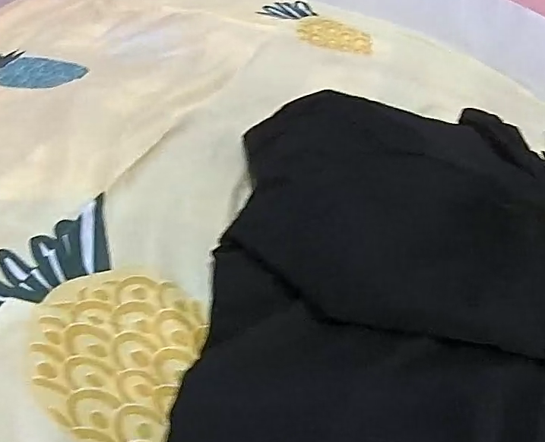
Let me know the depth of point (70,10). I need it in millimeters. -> It's roughly 613 millimeters from the lens.
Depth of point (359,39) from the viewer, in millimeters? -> Its depth is about 662 millimeters.
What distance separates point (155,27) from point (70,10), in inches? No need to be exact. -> Roughly 7 inches.
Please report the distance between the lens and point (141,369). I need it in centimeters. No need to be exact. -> Somewhere near 21 centimeters.
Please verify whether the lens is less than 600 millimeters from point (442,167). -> yes
